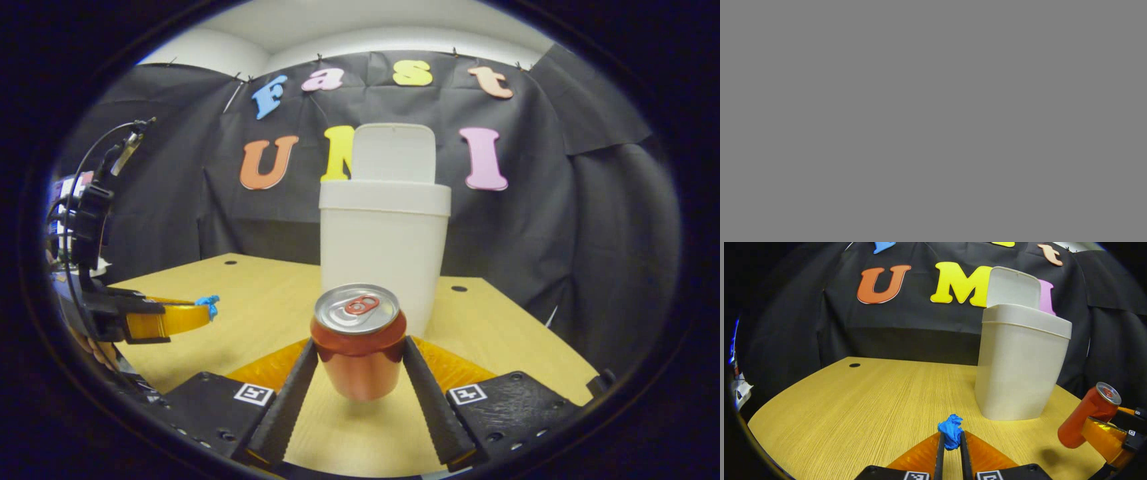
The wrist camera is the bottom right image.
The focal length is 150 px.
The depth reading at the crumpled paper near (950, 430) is 134 mm.
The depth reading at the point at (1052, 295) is 580 mm.
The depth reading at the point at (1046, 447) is 170 mm.
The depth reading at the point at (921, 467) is 72 mm.
